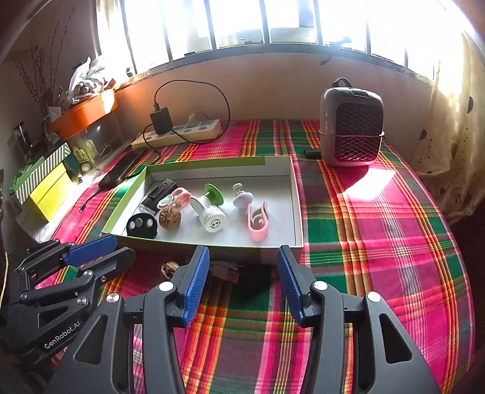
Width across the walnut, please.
2.8 cm.
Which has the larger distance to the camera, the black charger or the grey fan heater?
The black charger.
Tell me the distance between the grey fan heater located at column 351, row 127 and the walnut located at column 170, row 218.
28.1 cm.
